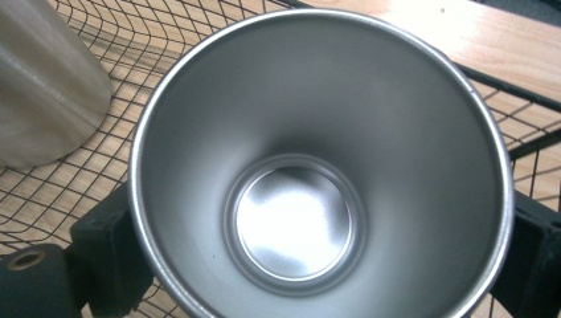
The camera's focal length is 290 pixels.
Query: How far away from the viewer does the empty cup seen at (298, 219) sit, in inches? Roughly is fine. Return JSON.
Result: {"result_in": 5}
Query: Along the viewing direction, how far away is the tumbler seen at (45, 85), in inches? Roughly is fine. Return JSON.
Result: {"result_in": 5}
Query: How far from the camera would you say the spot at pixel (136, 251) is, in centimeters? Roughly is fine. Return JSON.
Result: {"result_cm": 7}
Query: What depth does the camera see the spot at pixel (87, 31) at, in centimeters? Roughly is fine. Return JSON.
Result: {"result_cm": 21}
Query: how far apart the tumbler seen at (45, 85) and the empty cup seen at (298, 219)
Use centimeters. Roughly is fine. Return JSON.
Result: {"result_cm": 14}
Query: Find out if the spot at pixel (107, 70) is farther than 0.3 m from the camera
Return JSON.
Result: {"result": false}
